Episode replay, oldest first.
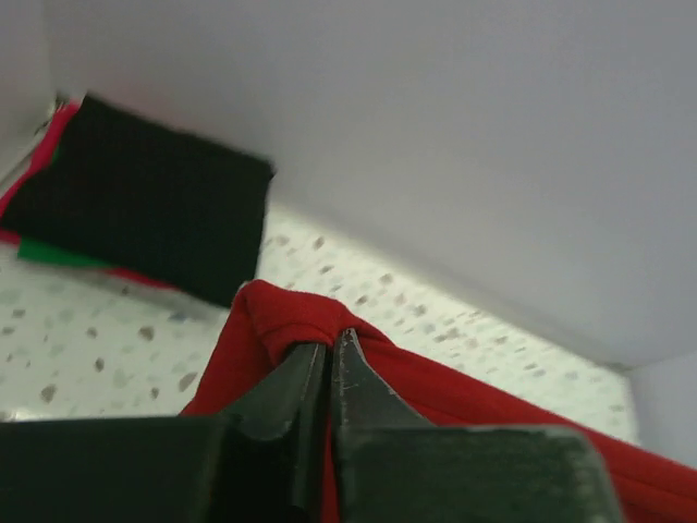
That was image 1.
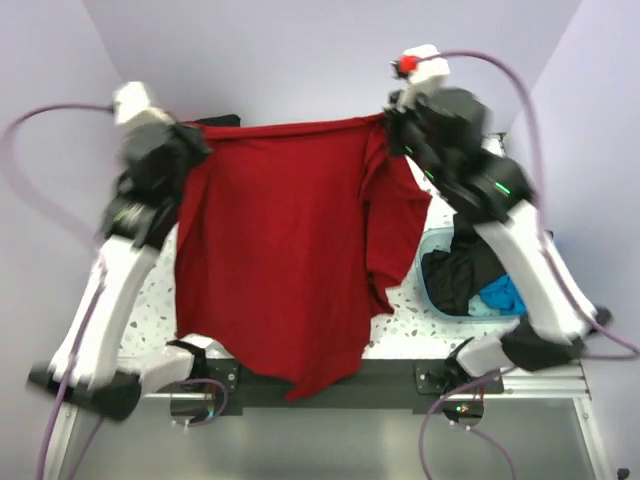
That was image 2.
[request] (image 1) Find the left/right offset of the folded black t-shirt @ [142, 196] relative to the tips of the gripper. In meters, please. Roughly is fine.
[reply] Left 0.23 m.
